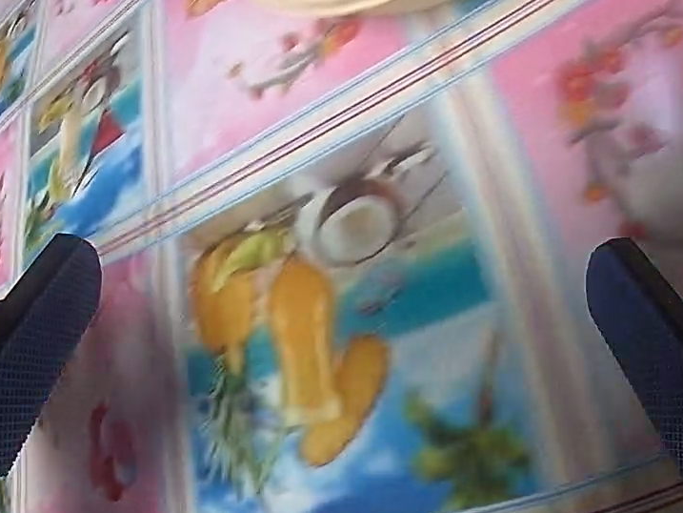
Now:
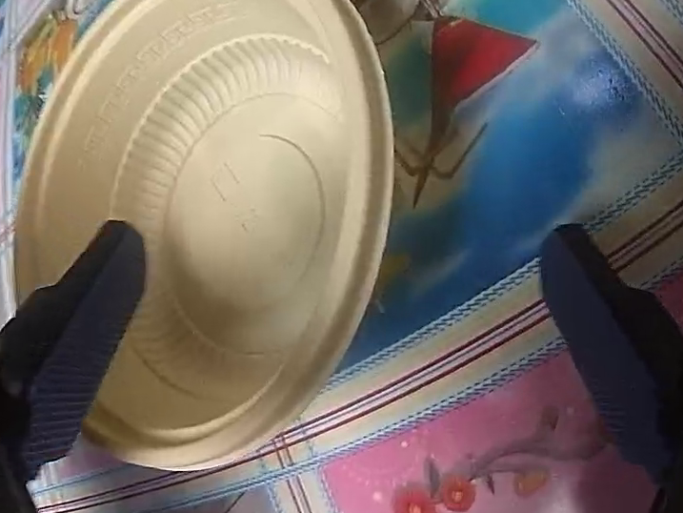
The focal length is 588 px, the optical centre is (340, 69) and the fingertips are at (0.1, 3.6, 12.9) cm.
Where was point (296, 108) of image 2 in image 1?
out of view
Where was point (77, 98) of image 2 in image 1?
out of view
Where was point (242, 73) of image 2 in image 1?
out of view
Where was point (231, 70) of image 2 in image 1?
out of view
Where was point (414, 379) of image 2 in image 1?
out of view
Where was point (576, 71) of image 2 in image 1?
out of view
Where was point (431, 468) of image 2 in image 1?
[587, 43]
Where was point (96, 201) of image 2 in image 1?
out of view
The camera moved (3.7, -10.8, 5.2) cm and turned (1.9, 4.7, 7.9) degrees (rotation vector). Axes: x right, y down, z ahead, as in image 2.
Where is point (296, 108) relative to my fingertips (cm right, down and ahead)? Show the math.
Same point in image 1: out of view, so can't triangulate
Depth by eye ≈ 18.5 cm
Right of the camera = (x - centre x) * depth / focal length = (296 - 340) * 18.5 / 588 = -1.4 cm
Down from the camera = (y - centre y) * depth / focal length = (108 - 69) * 18.5 / 588 = 1.2 cm
From the fingertips = (right, down, depth) - fingertips = (-1.4, 1.2, 18.5) - (0.1, 3.6, 12.9) = (-1.5, -2.4, 5.6) cm
Between the fingers? no
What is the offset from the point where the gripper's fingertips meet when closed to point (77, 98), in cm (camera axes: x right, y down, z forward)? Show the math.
Same point in image 1: out of view, so can't triangulate
Depth by eye ≈ 18.9 cm
Right of the camera ≈ -9.1 cm
Down from the camera ≈ 1.0 cm
From the fingertips = (right, down, depth) - fingertips = (-9.1, 1.0, 18.9) - (0.1, 3.6, 12.9) = (-9.2, -2.6, 6.0) cm
Between the fingers? no
